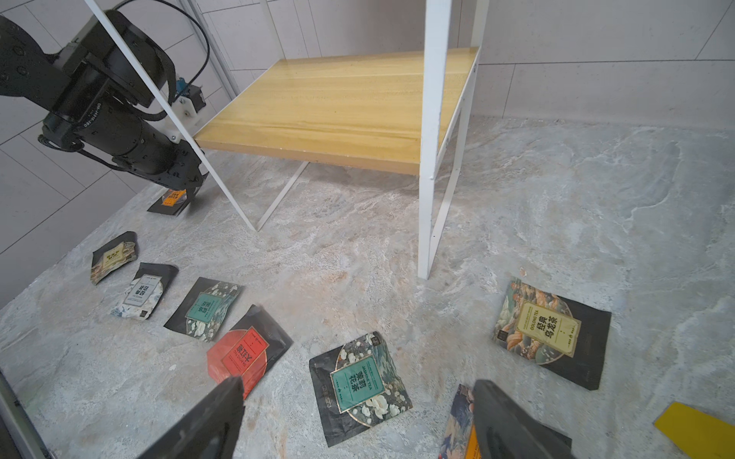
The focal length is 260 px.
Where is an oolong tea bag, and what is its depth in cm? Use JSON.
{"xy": [550, 330], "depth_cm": 25.9}
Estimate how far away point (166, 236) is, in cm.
49.5
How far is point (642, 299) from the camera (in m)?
0.261
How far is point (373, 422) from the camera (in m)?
0.250
